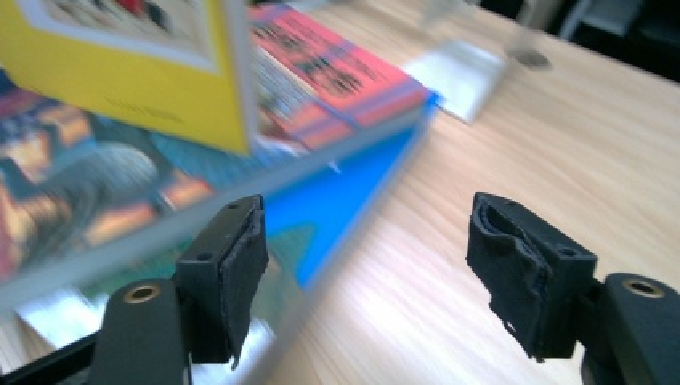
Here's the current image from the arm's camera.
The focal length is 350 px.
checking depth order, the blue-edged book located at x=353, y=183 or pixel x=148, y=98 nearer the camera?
pixel x=148, y=98

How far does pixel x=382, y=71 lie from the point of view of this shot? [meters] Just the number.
0.217

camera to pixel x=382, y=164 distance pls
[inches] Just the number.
7.7

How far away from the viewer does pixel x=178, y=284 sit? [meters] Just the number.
0.067

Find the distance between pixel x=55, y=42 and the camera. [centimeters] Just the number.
15.5

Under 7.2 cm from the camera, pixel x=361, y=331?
no

